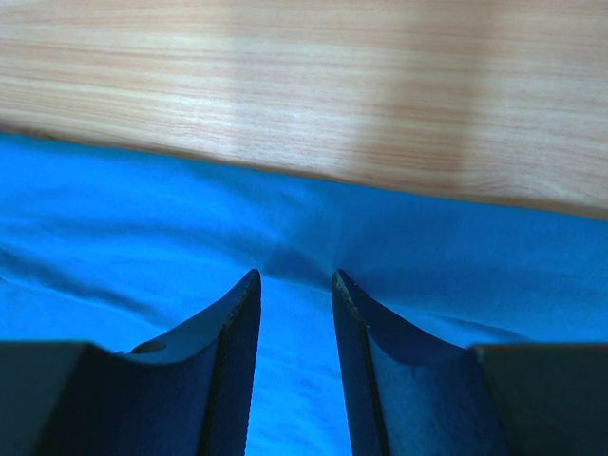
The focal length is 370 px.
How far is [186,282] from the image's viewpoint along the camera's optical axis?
19.0cm

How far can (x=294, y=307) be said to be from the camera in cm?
17.1

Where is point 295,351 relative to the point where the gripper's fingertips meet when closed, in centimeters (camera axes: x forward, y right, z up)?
(3.5, -0.1, -4.2)

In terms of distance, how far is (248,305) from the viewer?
10.7cm

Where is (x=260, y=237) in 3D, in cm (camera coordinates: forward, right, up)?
(15.9, -1.7, -0.5)

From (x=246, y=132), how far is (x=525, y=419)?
13.2 centimetres

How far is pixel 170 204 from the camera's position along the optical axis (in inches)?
6.69

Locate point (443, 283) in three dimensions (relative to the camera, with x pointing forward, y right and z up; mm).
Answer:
(136, 53, -21)

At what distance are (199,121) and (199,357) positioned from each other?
11.0 centimetres

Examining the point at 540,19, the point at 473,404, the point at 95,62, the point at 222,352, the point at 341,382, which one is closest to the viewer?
the point at 473,404

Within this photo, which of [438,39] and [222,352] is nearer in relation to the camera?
[222,352]

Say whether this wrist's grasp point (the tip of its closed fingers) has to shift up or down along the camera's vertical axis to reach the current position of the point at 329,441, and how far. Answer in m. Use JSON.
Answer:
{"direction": "down", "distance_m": 0.103}

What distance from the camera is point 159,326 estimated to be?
21.1 centimetres

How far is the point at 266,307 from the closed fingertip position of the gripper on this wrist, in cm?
3.6

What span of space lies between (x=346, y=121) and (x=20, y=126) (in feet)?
0.56

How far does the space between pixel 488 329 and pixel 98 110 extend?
18.8 cm

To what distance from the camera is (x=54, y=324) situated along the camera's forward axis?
0.842 feet

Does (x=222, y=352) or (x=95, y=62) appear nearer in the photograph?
(x=222, y=352)

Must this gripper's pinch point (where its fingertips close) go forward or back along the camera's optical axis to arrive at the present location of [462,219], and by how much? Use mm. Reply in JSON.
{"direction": "back", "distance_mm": 22}

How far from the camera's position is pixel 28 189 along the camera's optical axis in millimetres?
197

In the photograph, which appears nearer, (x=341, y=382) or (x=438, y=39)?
(x=438, y=39)

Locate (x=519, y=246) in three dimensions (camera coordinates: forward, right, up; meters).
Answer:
(0.124, 0.074, -0.007)

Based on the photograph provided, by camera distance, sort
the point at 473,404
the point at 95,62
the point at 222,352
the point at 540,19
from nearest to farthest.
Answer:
the point at 473,404, the point at 222,352, the point at 540,19, the point at 95,62

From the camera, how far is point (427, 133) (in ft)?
0.40

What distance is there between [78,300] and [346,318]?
0.616 feet

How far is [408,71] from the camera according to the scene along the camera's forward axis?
0.380 feet

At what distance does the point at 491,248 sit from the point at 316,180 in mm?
67
